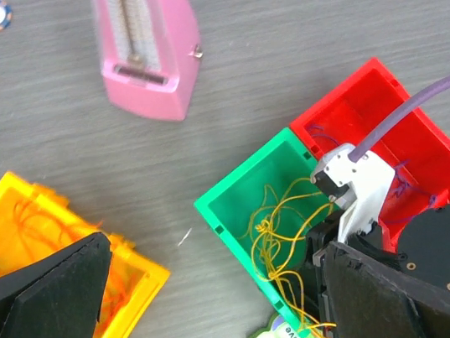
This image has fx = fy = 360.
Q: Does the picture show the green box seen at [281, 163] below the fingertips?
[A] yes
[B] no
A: B
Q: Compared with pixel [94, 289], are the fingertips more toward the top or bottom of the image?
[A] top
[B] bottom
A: A
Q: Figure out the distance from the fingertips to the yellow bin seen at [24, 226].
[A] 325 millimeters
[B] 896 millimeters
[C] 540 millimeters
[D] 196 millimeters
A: A
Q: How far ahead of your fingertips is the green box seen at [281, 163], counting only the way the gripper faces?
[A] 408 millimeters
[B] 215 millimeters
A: B
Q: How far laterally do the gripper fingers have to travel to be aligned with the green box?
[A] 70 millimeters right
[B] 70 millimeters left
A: A
